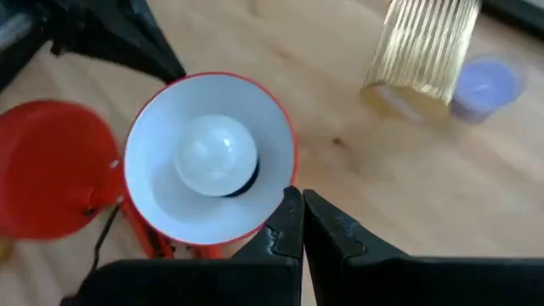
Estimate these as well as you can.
measured depth of the bluish disc at (487, 83): 0.25 m
the white lightbulb at (216, 153) width (real): 0.06 m
measured depth of the white lightbulb at (216, 153): 0.18 m
